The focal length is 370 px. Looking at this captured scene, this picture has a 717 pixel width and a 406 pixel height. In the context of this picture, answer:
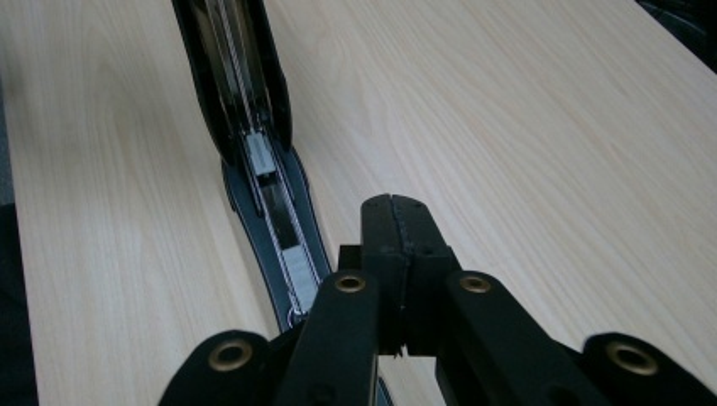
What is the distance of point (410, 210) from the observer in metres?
0.11

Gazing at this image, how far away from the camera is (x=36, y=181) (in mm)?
246

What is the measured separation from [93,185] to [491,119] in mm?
305

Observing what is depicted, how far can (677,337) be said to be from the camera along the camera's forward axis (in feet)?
0.80

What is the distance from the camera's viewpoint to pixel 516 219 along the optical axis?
271mm

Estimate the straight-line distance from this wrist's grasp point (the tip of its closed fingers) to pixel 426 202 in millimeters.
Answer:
162

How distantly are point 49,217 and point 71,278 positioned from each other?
47 millimetres

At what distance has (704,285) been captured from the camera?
0.862 ft

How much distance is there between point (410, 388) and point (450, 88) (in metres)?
0.24

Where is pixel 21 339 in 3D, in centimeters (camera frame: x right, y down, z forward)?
(-19.9, 8.1, 21.6)

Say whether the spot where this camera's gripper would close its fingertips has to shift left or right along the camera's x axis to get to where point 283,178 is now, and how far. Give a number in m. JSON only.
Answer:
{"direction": "left", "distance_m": 0.053}

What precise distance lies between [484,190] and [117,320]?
0.26 metres

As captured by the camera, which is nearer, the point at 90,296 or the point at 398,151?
the point at 90,296

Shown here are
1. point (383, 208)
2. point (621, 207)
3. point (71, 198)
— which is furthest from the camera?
point (621, 207)

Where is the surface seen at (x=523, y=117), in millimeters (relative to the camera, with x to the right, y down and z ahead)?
(142, -73, 315)

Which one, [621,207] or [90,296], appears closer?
[90,296]

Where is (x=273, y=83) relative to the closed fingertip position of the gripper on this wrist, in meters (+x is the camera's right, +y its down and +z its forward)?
(-0.059, -0.077, 0.104)

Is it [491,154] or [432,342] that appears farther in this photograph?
[491,154]

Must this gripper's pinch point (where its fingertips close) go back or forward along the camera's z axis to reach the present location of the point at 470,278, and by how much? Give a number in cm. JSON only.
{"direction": "back", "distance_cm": 3.7}

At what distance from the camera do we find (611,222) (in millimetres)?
278

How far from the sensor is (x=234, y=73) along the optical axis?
8.21 inches

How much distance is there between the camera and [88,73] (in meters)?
0.29

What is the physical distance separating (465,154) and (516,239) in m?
0.08

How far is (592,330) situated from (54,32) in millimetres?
468

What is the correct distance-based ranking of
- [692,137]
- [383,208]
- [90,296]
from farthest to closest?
[692,137] > [90,296] > [383,208]

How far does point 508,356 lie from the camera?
0.05 metres

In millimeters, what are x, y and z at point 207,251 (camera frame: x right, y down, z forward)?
(-97, 31, 237)
